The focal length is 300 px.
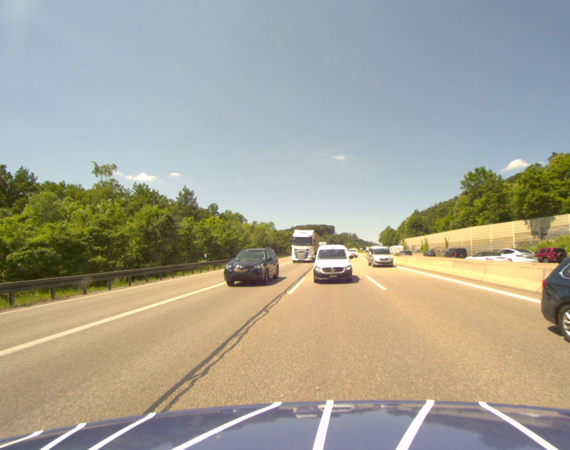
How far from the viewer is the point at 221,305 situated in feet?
31.4

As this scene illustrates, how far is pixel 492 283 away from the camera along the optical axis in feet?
34.5

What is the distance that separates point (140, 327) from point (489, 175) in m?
67.9

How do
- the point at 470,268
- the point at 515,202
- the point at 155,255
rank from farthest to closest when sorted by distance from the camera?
the point at 515,202, the point at 155,255, the point at 470,268

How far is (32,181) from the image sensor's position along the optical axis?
45454mm

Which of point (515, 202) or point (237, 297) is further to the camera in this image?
point (515, 202)

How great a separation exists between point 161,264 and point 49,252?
1475cm

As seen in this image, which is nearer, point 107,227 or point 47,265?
point 47,265

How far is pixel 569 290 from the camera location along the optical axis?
3.86 metres

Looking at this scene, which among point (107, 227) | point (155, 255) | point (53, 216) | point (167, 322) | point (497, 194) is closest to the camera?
point (167, 322)

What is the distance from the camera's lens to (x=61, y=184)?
2205 inches

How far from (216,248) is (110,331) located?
1617 inches

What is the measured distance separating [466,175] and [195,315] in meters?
67.7

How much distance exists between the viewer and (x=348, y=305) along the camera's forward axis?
8.34 m

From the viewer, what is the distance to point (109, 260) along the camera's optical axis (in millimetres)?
21896

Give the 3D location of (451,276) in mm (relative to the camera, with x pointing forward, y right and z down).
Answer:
(14623, 9012, 2781)

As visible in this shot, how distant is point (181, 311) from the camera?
28.6ft

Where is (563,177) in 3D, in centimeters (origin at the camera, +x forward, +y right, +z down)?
(4482, 4765, -824)

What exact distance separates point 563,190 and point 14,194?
79.4 meters

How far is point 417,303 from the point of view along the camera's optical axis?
819 cm

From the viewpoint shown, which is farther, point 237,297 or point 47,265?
point 47,265

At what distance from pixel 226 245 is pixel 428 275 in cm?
3558

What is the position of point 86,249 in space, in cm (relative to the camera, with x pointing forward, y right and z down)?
(1955, -1139, 160)
